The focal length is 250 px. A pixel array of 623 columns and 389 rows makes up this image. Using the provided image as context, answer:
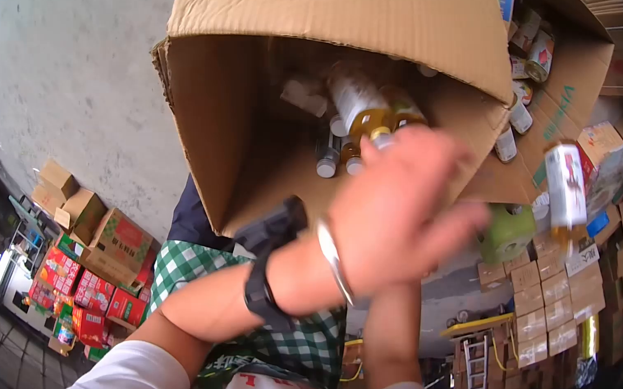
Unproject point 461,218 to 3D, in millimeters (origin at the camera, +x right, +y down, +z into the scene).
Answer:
(87, 15, 129)

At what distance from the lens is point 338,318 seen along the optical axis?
42.1cm

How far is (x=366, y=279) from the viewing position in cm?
14.0

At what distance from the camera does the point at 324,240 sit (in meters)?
0.150

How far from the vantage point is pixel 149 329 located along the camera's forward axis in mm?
185

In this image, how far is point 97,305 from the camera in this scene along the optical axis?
1.225 meters

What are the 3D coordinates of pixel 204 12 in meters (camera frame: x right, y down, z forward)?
(-0.091, -0.161, 0.166)

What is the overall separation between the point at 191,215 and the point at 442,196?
16.81 inches

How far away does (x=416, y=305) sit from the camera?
285 mm

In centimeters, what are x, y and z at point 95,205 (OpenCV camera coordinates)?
(-133.3, 9.5, 114.7)

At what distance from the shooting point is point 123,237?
1.225 m

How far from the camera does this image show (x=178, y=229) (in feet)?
1.362

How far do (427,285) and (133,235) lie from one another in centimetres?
213.1

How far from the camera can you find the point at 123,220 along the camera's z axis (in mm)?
1265
